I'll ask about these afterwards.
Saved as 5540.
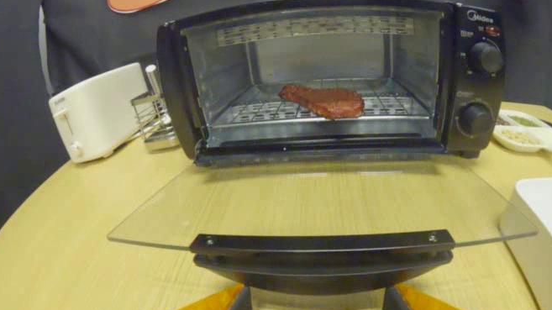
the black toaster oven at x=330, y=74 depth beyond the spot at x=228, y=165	0.14m
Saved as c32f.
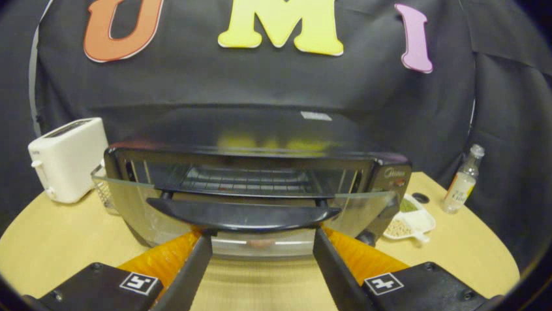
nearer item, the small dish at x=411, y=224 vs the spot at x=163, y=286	the spot at x=163, y=286
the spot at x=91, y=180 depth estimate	0.35m
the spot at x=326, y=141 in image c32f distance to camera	0.24m
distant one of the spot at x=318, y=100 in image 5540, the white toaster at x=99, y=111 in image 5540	the white toaster at x=99, y=111 in image 5540
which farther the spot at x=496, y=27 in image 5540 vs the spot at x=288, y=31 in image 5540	the spot at x=288, y=31 in image 5540
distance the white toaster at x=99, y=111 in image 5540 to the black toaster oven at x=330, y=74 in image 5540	0.43m
